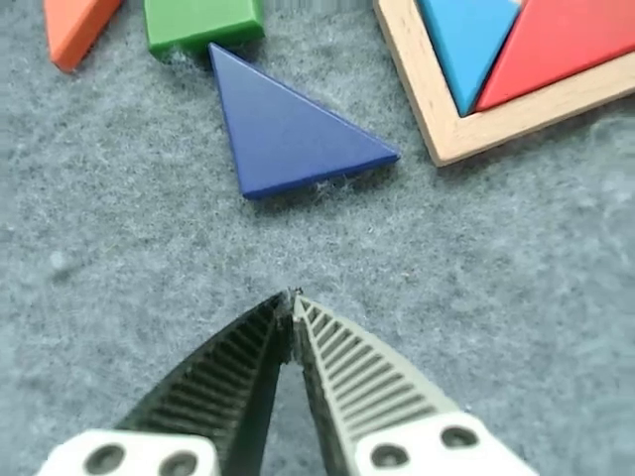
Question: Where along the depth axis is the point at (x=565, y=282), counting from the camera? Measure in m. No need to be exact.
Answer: 0.13 meters, roughly.

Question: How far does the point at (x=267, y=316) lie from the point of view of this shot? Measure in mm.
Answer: It's about 118 millimeters away.

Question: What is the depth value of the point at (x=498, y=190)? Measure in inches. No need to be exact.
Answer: Close to 5 inches.

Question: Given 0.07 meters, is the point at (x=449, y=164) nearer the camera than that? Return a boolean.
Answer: false

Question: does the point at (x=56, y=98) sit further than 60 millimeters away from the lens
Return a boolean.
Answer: true

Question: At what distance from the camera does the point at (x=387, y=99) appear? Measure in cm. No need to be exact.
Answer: The camera is 14 centimeters from the point at (x=387, y=99).

